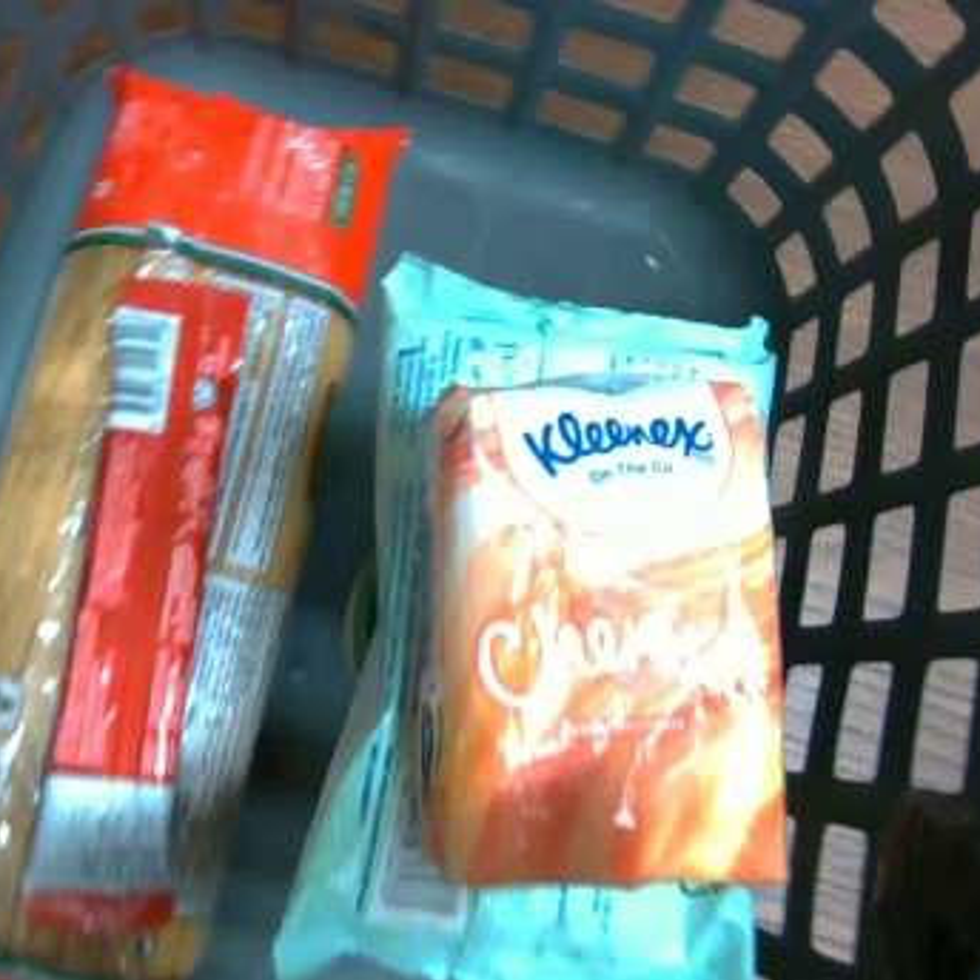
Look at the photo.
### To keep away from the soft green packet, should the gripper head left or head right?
left

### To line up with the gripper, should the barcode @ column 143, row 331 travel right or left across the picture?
right

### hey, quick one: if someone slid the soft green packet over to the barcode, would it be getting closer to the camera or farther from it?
farther

